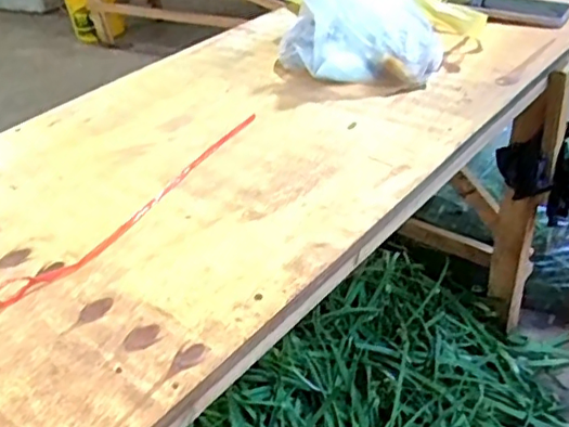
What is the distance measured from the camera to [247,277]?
0.47 meters

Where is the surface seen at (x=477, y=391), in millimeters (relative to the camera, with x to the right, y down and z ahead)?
(316, 292, 1023)

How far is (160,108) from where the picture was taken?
0.73 m

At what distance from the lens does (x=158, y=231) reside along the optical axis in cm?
52.8

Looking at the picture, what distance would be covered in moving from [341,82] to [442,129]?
0.528 ft

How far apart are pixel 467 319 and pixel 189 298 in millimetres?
806

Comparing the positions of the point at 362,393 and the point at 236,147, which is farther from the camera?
the point at 362,393

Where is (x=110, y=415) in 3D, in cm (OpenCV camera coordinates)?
(-10.5, 12.2, 37.8)

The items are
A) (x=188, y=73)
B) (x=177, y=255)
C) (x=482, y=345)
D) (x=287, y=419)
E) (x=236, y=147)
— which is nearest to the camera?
(x=177, y=255)

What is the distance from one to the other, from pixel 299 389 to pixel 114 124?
1.580 ft

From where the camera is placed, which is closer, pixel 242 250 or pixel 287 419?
pixel 242 250

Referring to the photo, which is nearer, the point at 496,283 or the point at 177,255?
the point at 177,255

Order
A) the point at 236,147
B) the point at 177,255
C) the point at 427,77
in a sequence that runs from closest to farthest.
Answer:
the point at 177,255
the point at 236,147
the point at 427,77

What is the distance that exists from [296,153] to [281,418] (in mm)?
460

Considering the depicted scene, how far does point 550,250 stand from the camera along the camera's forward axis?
1.16 m

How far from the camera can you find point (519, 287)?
1146 mm

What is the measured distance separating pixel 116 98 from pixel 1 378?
436mm

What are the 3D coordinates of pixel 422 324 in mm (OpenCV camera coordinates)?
(239, 192, 1085)

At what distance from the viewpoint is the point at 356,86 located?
720 mm

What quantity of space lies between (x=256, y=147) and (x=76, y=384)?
12.13 inches

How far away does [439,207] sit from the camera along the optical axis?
3.958ft

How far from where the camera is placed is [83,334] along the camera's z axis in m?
0.44

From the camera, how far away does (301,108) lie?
2.293 feet
